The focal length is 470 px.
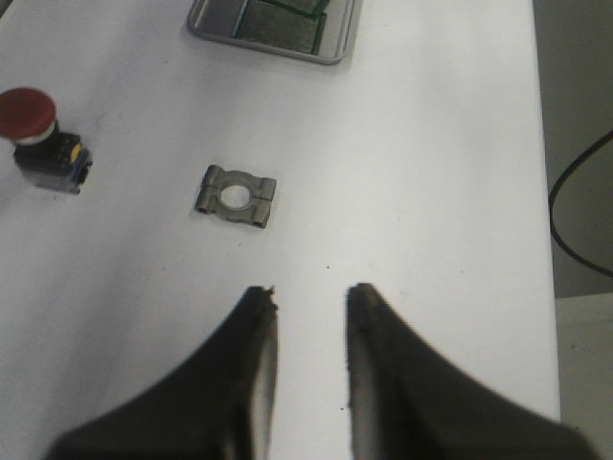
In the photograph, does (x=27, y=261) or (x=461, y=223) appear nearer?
(x=27, y=261)

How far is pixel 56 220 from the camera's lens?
334 mm

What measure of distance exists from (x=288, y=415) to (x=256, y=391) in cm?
22.6

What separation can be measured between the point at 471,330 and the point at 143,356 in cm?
21.9

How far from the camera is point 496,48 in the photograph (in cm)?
45.7

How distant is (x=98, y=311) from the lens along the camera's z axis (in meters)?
0.31

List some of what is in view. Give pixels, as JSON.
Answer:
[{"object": "black cable", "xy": [553, 199]}]

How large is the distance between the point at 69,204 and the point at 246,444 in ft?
1.03

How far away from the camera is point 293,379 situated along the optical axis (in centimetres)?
30.1

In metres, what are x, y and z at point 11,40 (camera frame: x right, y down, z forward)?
(-0.253, -0.144, 0.406)

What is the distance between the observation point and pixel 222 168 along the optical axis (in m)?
0.37

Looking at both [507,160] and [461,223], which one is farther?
[507,160]

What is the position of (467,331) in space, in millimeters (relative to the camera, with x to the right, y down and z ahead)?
(110, 84, 325)

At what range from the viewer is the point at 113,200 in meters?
0.35

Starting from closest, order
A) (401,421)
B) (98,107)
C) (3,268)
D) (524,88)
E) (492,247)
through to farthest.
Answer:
(401,421), (3,268), (492,247), (98,107), (524,88)

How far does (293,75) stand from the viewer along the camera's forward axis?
1.373ft

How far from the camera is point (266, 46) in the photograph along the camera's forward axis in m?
0.42

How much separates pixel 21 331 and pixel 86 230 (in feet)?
0.25
